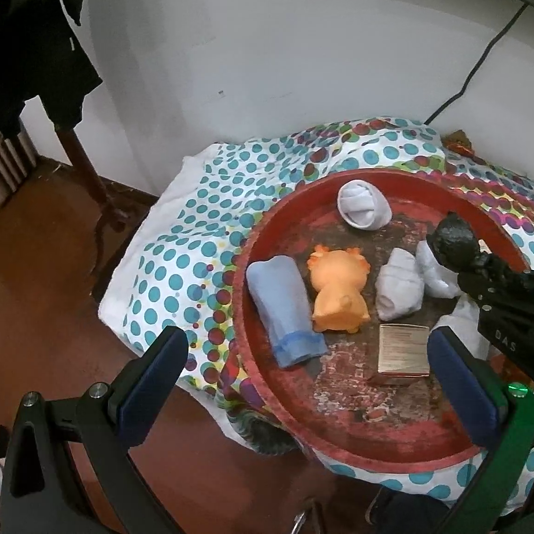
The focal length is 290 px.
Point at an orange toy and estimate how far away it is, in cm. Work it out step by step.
Location: (340, 271)
Edges: (338, 250), (338, 330)
Size in pixels = 330 - 250 = 80 px
True size ≈ 7.2 cm
Depth = focal length · true size / size in pixels = 290 · 7.2 / 80 = 26.1 cm
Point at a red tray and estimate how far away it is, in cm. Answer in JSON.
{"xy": [376, 428], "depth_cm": 20.5}
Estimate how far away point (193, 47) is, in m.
0.485
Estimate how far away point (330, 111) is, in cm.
51.7
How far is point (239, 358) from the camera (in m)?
0.242
